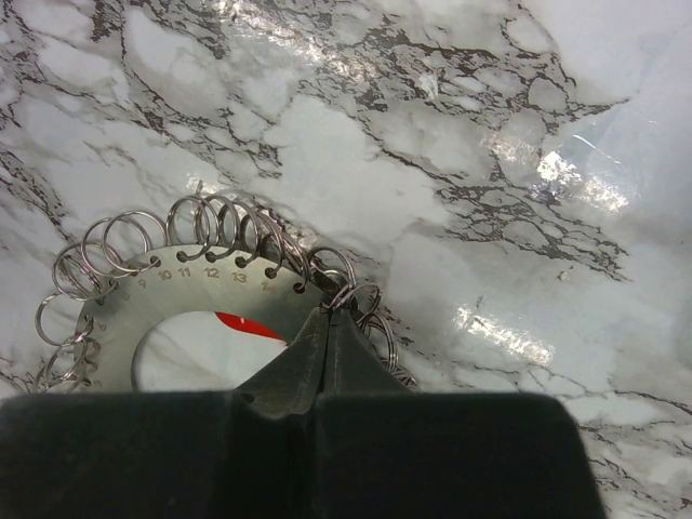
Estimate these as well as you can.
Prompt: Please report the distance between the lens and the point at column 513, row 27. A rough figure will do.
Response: 12 centimetres

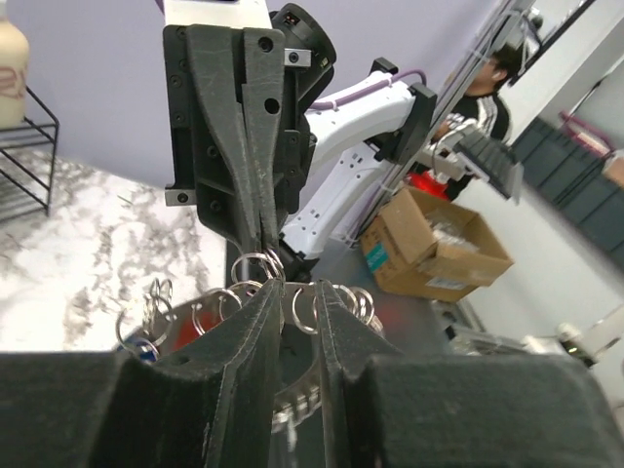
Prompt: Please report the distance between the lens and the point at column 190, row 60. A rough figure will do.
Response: 18 centimetres

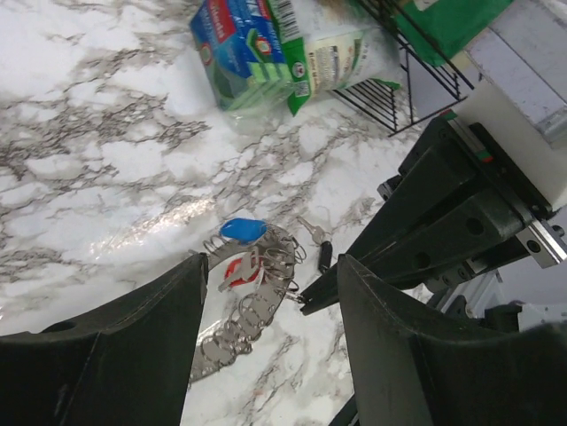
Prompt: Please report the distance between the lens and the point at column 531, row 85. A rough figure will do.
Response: 10 centimetres

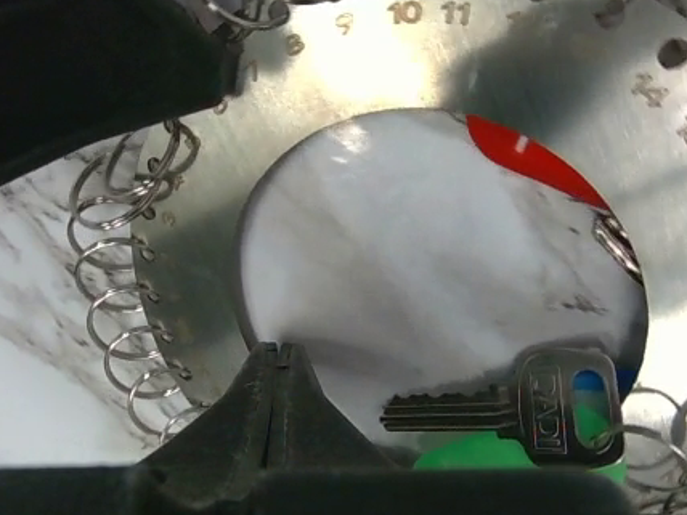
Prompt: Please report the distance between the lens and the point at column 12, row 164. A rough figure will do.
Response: 10 centimetres

